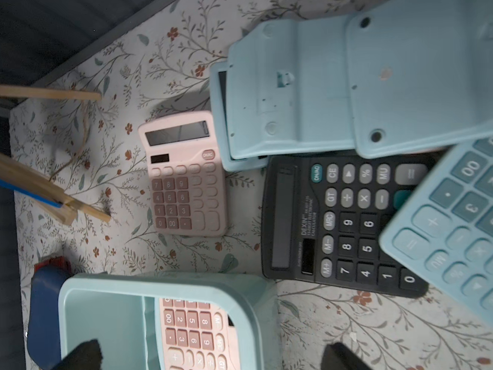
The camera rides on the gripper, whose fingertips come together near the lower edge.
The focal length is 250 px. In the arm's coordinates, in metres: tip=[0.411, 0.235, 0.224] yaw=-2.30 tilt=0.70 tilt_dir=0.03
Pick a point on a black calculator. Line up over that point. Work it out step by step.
Black calculator: pixel (333, 198)
Where the gripper would land: (307, 269)
Error right in the picture ≈ 0.024 m
Error up in the picture ≈ 0.067 m
Picture right, in the arm's axes = (cos(yaw), sin(yaw)) = (cos(-2.30), sin(-2.30)) = (-0.666, -0.746)
Picture up, in the arm's axes = (-sin(yaw), cos(yaw)) = (0.746, -0.666)
Move = error right × picture right + error up × picture up = 0.024 × (-0.666, -0.746) + 0.067 × (0.746, -0.666) = (0.034, -0.063) m
Target = tip + move = (0.411, 0.235) + (0.034, -0.063) = (0.445, 0.172) m
Distance to move = √(0.034² + (-0.063)²) = 0.072 m
Lined up to begin with (within 0.02 m)? 0.072 ≥ 0.02, so no
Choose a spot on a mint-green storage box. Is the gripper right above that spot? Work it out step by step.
Mint-green storage box: pixel (105, 304)
Where the gripper would land: (307, 269)
Error right in the picture ≈ -0.209 m
Error up in the picture ≈ -0.046 m
Picture right, in the arm's axes = (cos(yaw), sin(yaw)) = (cos(-2.30), sin(-2.30)) = (-0.666, -0.746)
Picture up, in the arm's axes = (-sin(yaw), cos(yaw)) = (0.746, -0.666)
Move = error right × picture right + error up × picture up = -0.209 × (-0.666, -0.746) + (-0.046) × (0.746, -0.666) = (0.105, 0.187) m
Target = tip + move = (0.411, 0.235) + (0.105, 0.187) = (0.516, 0.422) m
Distance to move = √(0.105² + 0.187²) = 0.214 m
Lined up (within 0.02 m)? 0.214 ≥ 0.02, so no
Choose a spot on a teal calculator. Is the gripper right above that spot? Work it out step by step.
Teal calculator: pixel (486, 230)
Where the gripper would land: (307, 269)
Error right in the picture ≈ 0.127 m
Error up in the picture ≈ 0.041 m
Picture right, in the arm's axes = (cos(yaw), sin(yaw)) = (cos(-2.30), sin(-2.30)) = (-0.666, -0.746)
Picture up, in the arm's axes = (-sin(yaw), cos(yaw)) = (0.746, -0.666)
Move = error right × picture right + error up × picture up = 0.127 × (-0.666, -0.746) + 0.041 × (0.746, -0.666) = (-0.054, -0.122) m
Target = tip + move = (0.411, 0.235) + (-0.054, -0.122) = (0.357, 0.113) m
Distance to move = √((-0.054)² + (-0.122)²) = 0.133 m
Lined up (within 0.02 m)? 0.133 ≥ 0.02, so no
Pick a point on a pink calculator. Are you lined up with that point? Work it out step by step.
Pink calculator: pixel (178, 138)
Where the gripper would land: (307, 269)
Error right in the picture ≈ -0.154 m
Error up in the picture ≈ 0.143 m
Picture right, in the arm's axes = (cos(yaw), sin(yaw)) = (cos(-2.30), sin(-2.30)) = (-0.666, -0.746)
Picture up, in the arm's axes = (-sin(yaw), cos(yaw)) = (0.746, -0.666)
Move = error right × picture right + error up × picture up = -0.154 × (-0.666, -0.746) + 0.143 × (0.746, -0.666) = (0.209, 0.020) m
Target = tip + move = (0.411, 0.235) + (0.209, 0.020) = (0.620, 0.255) m
Distance to move = √(0.209² + 0.020²) = 0.210 m
Lined up (within 0.02 m)? 0.210 ≥ 0.02, so no
